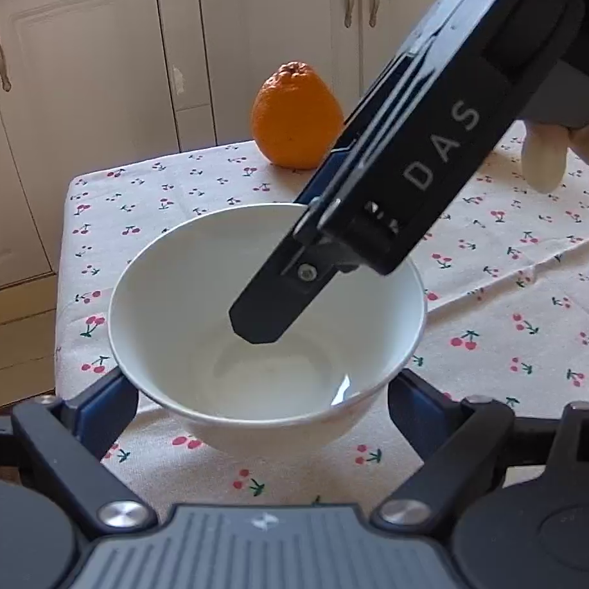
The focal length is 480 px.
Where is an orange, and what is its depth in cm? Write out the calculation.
Position in the image: (296, 115)
Opposite edges: (260, 152), (329, 88)
Span in pixels = √((329 - 260)² + (152 - 88)²) = 94 px
True span ≈ 8.1 cm
Distance = focal length × true span / span in pixels = 480 × 8.1 / 94 = 41.4 cm
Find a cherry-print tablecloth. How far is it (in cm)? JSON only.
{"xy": [514, 271], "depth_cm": 28.5}
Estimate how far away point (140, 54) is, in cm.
90.9
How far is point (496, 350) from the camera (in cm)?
23.4
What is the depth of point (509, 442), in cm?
8.9
